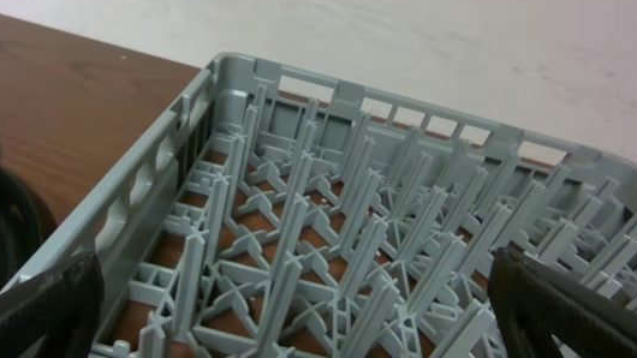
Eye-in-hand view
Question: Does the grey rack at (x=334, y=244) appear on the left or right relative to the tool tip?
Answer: Right

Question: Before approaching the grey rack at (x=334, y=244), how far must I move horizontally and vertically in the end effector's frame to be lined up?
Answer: Right 3.6cm / down 15.4cm

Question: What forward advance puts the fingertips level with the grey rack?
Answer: Approx. 20.1cm

